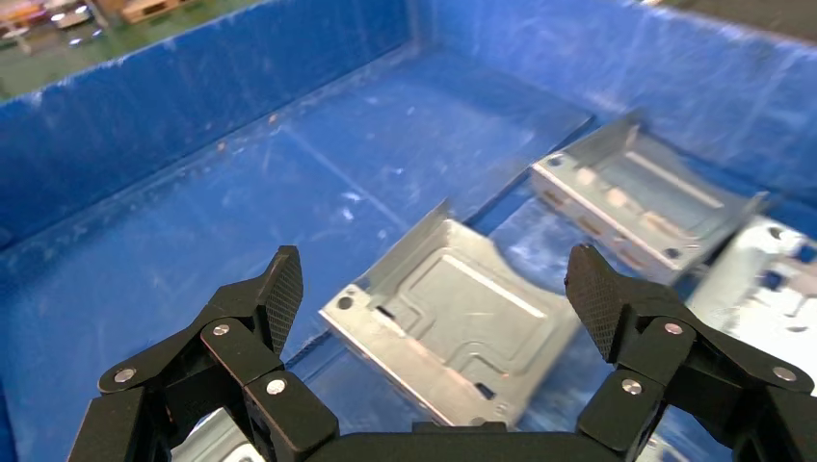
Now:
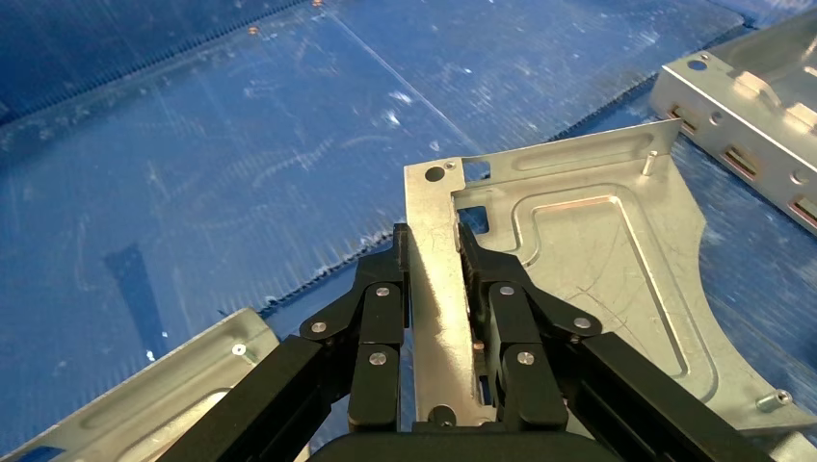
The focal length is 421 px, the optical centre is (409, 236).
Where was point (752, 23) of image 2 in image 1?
[595, 119]
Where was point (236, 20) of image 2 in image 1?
[206, 139]
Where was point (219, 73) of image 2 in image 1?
[198, 186]
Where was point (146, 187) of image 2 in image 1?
[152, 290]
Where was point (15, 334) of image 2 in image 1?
[59, 427]
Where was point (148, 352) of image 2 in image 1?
hidden
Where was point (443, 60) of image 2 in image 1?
[381, 163]
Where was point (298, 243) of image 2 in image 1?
hidden
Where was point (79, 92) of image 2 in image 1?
[73, 213]
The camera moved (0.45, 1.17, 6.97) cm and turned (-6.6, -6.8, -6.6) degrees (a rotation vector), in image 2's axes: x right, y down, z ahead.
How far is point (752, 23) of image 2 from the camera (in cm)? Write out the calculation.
In image 1: (595, 119)
Lens distortion: small
Without the rotation = (595, 119) rotated by (6.6, 6.8, 6.6) degrees = (684, 83)
Parallax in x = 684 − 752 = -68 px
Pixels from centre = 684 − 409 = 275 px
Depth = (focal length × move right − pixels from centre × move ahead) ÷ parallax = (421 × 0.45 − 275 × 6.97) ÷ (-68) = (189.45 − 1916.75) ÷ (-68) = -1727.3 ÷ (-68) = 25.4 cm
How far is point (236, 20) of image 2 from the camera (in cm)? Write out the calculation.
In image 1: (206, 139)
Lens distortion: small
Without the rotation = (206, 139) rotated by (6.6, 6.8, 6.6) degrees = (273, 72)
Parallax in y = 72 − 20 = 52 px
Pixels from centre = 72 − 236 = -164 px
Depth = (focal length × move down − pixels from centre × move ahead) ÷ parallax = (421 × 1.17 − (-164) × 6.97) ÷ 52 = (492.57 − (-1143.08)) ÷ 52 = 1635.65 ÷ 52 = 31.5 cm
